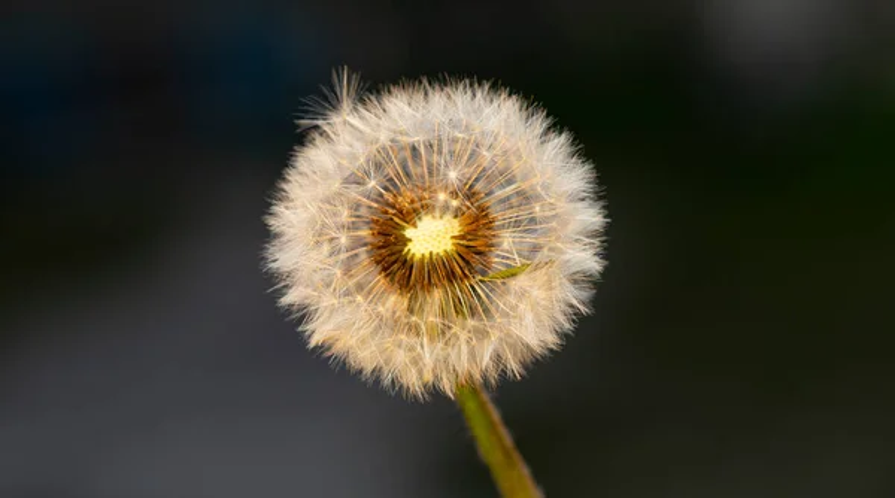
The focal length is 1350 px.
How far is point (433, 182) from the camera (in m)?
0.180
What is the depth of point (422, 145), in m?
0.188
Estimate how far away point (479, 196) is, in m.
0.181
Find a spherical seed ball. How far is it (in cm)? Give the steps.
Pixel: (436, 234)
Endpoints: (269, 213), (600, 252)
Apparent span = √((600 − 269)² + (252 − 213)²) = 333 px
Real span ≈ 4.5 cm
Distance = focal length × real span / apparent span = 1350 × 4.5 / 333 = 18.2 cm
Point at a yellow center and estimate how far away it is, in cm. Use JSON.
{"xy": [431, 236], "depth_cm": 17.3}
